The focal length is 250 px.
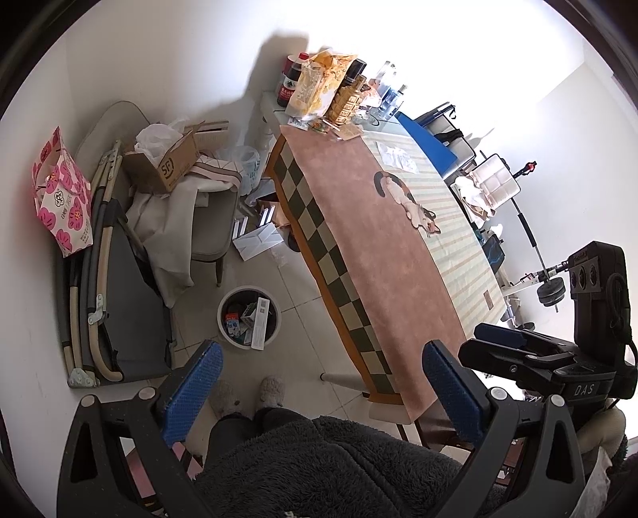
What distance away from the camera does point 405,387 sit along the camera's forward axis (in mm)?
537

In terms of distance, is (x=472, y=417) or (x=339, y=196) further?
(x=339, y=196)

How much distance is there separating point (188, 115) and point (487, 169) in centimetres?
212.6

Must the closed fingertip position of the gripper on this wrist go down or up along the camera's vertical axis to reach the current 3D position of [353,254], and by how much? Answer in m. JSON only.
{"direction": "up", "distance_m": 0.069}

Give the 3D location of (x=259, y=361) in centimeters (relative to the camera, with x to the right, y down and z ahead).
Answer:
(-28.3, 43.3, 106.9)

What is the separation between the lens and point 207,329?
1021 mm

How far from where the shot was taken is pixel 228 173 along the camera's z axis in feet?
2.484

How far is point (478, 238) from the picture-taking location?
216.2 cm

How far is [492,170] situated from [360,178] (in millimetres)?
1683

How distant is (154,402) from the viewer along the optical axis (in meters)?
0.065

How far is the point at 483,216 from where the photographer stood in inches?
62.61

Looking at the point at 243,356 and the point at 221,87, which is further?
the point at 243,356

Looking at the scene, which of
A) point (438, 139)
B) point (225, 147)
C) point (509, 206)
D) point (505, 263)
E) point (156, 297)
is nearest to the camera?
point (156, 297)

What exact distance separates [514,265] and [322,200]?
255.4 cm

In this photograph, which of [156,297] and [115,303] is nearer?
[115,303]

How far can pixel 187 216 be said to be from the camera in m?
0.623

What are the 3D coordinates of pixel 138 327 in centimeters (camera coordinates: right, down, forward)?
(-52.7, 16.9, 55.7)

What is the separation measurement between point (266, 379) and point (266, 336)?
0.859 ft

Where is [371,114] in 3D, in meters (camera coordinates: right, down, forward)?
(0.227, -0.680, 0.913)

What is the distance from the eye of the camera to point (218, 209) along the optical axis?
0.793m

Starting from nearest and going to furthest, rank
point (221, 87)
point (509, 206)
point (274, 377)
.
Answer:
1. point (221, 87)
2. point (274, 377)
3. point (509, 206)

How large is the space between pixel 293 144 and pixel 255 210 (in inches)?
29.52

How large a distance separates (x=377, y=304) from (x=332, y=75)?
0.689 m

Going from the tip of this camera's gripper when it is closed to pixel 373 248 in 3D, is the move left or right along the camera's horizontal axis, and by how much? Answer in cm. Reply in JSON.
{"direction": "right", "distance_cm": 13.6}

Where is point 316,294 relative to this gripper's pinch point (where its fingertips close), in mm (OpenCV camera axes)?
(-23, 100, 1188)

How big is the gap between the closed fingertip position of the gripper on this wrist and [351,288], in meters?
0.500

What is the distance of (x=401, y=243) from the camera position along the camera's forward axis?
67.6 cm
